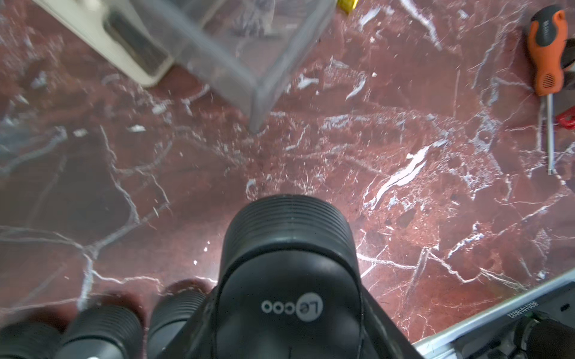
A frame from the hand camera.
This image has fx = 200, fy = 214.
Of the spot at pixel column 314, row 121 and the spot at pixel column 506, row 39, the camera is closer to the spot at pixel column 314, row 121.
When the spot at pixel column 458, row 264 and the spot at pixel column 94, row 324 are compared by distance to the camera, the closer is the spot at pixel column 94, row 324.
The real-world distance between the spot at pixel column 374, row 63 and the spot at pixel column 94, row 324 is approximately 0.367 meters.
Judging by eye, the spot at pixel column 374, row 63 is 0.241 meters from the camera.
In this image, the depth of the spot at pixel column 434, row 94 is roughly 0.252 meters.
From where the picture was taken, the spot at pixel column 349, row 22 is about 0.239 meters away.
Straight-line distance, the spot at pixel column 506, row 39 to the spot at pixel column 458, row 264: 0.291 meters.
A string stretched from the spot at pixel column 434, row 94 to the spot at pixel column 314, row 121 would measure 0.161 meters.
